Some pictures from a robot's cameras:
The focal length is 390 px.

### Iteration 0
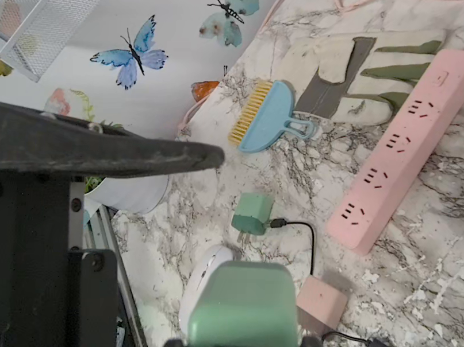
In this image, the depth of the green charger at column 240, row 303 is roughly eighty-five millimetres.
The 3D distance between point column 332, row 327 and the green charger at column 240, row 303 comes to three hundred twenty-four millimetres.

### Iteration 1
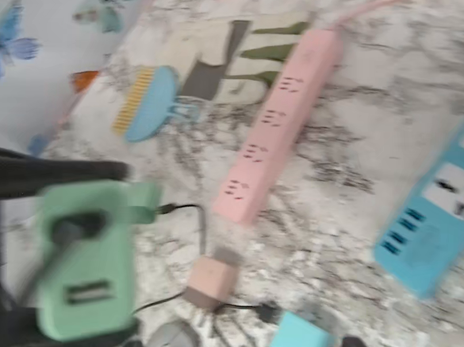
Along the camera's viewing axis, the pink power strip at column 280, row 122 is four hundred twelve millimetres out.
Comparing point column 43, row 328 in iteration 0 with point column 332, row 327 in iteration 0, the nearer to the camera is point column 43, row 328 in iteration 0.
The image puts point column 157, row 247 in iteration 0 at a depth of six hundred thirty-three millimetres.
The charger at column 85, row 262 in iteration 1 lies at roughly one hundred seven millimetres from the camera.
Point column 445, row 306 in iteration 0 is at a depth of three hundred thirty-five millimetres.
